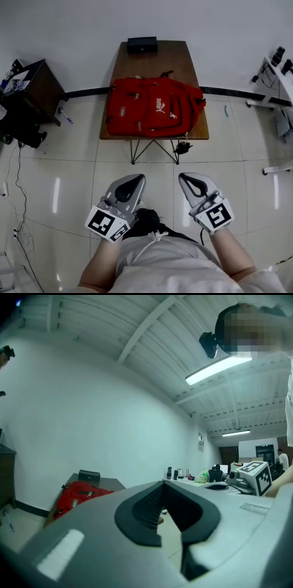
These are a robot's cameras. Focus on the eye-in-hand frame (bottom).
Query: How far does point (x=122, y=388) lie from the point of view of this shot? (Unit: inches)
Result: 53.0 in
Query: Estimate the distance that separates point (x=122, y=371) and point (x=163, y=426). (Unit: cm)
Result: 137.1 cm
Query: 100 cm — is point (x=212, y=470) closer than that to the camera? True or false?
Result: false
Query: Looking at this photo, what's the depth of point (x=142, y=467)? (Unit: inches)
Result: 57.7 in
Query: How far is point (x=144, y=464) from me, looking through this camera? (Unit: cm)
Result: 149.8 cm
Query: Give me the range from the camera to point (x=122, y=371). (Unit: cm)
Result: 134.9 cm
